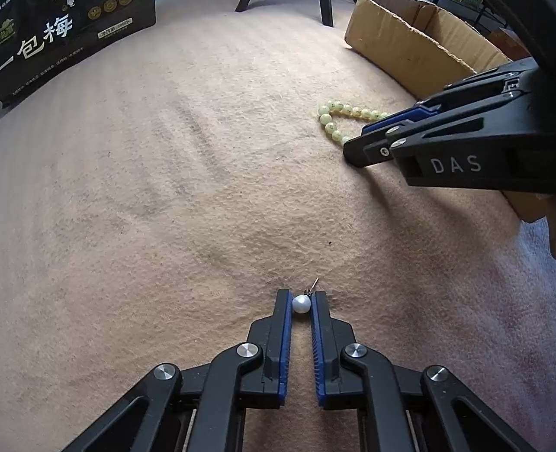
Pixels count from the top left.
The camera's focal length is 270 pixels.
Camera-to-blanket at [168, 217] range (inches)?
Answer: 5.2 in
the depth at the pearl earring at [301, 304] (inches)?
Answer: 4.5 in
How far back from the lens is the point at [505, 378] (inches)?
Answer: 4.0 in
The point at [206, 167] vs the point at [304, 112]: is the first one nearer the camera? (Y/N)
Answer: Y
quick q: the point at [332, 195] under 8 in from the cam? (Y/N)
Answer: Y
